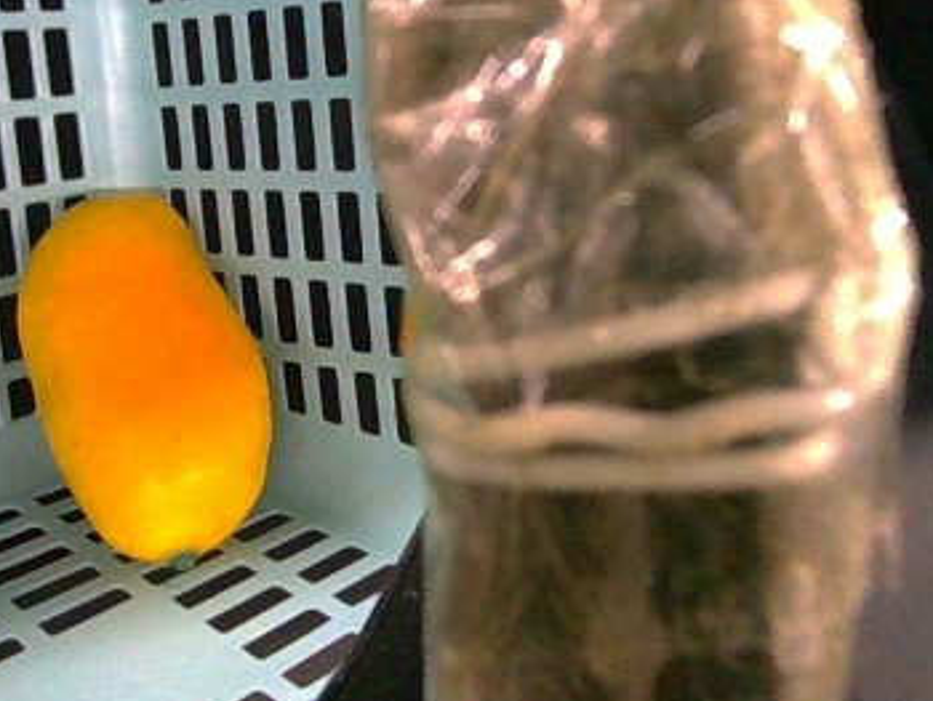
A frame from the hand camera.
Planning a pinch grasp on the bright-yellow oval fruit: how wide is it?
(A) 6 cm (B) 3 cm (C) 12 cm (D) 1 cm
A

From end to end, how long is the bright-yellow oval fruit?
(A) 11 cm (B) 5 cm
A

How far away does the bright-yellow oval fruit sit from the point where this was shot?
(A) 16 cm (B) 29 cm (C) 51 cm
B

